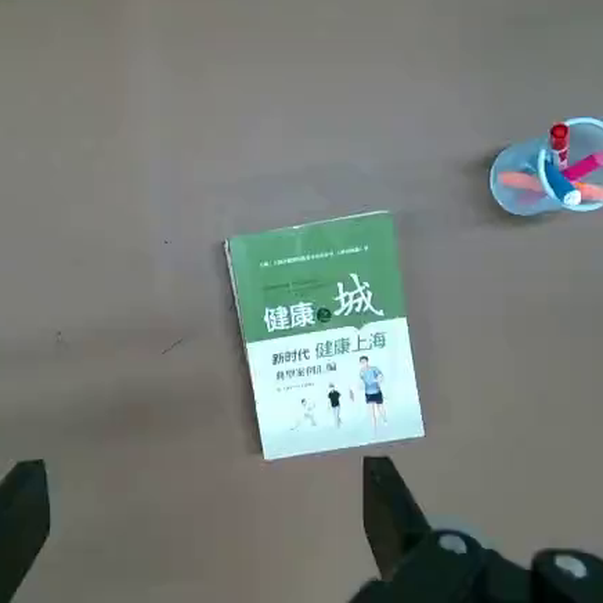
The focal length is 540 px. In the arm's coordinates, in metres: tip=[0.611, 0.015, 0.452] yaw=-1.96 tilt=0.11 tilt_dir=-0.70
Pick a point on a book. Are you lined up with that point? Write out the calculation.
Book: at (316, 285)
Where the gripper would land: (220, 318)
Error right in the picture ~ 0.100 m
Error up in the picture ~ 0.038 m
Picture right, in the arm's axes = (cos(yaw), sin(yaw)) = (cos(-1.96), sin(-1.96)) = (-0.379, -0.925)
Picture up, in the arm's axes = (-sin(yaw), cos(yaw)) = (0.925, -0.379)
Move = error right * picture right + error up * picture up = 0.100 * (-0.379, -0.925) + 0.038 * (0.925, -0.379) = (-0.003, -0.107) m
Target = tip + move = (0.611, 0.015) + (-0.003, -0.107) = (0.608, -0.092) m
Distance to move = sqrt((-0.003)**2 + (-0.107)**2) = 0.107 m
Lined up (within 0.02 m)? 0.107 >= 0.02, so no
